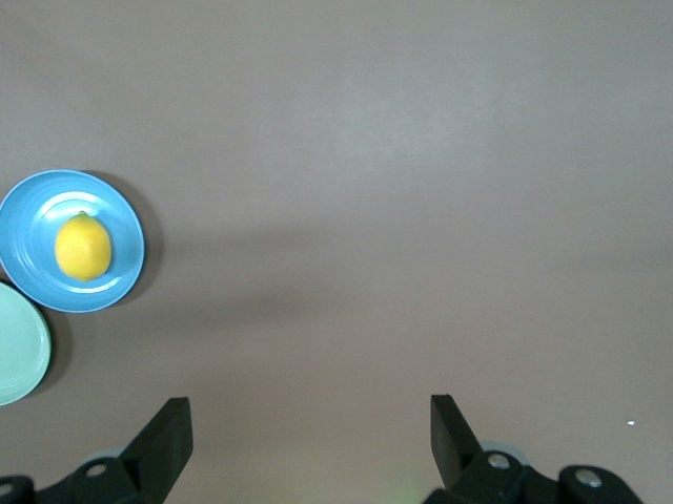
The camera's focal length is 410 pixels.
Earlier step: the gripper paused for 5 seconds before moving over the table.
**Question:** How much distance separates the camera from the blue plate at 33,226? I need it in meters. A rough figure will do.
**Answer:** 0.55 meters.

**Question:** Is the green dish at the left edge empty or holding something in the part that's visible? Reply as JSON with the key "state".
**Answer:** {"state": "empty"}

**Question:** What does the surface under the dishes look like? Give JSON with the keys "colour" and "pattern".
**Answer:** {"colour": "greyish beige", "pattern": "plain"}

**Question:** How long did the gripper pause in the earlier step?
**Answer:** 5 seconds

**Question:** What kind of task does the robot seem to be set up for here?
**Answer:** Moving a lemon between dishes

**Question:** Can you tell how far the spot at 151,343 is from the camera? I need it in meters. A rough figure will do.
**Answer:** 0.60 meters.

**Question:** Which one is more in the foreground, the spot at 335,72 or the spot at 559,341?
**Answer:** The spot at 335,72.

